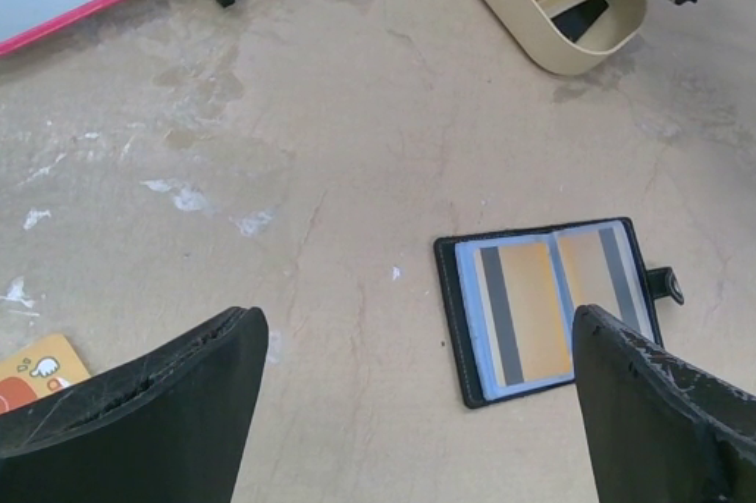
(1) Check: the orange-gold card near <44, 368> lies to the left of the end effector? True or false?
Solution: true
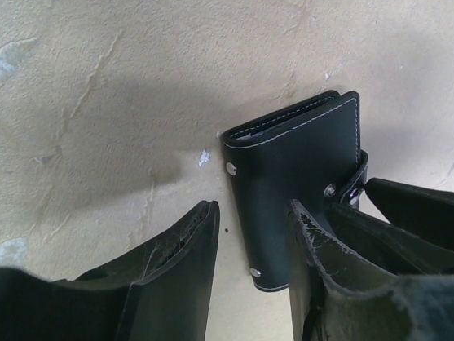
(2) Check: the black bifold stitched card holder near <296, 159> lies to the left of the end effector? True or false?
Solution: false
